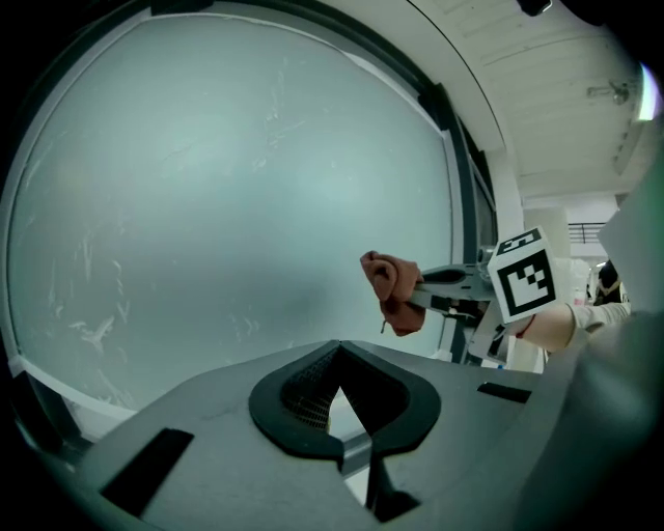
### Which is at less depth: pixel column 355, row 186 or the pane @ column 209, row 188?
The pane @ column 209, row 188.

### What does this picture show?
A wide-angle view from a gripper facing a large, pale, marked panel in a dark frame, while another gripper with a black-and-white marker cube holds a reddish-brown cloth.

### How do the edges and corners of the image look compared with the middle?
They are darker and blurrier than the middle.

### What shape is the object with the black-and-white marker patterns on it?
It is shaped like a cube.

